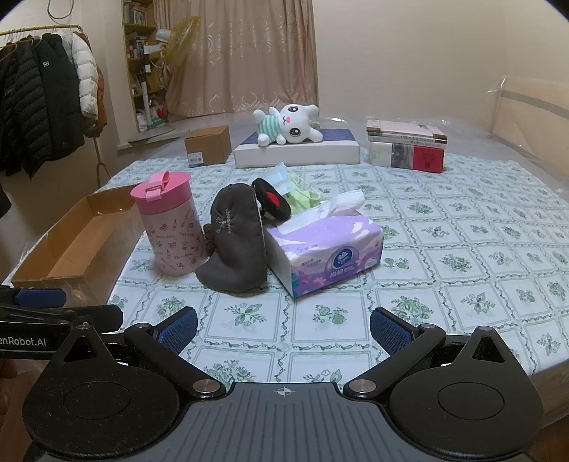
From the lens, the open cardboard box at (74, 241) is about 49 centimetres away.
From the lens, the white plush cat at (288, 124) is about 69 centimetres away.
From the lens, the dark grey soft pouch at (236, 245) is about 33 centimetres away.
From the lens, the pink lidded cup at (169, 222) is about 34 centimetres away.
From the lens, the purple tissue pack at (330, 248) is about 30 centimetres away.
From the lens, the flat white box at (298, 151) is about 71 centimetres away.
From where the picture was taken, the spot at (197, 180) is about 71 centimetres away.
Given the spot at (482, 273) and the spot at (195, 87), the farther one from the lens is the spot at (195, 87).
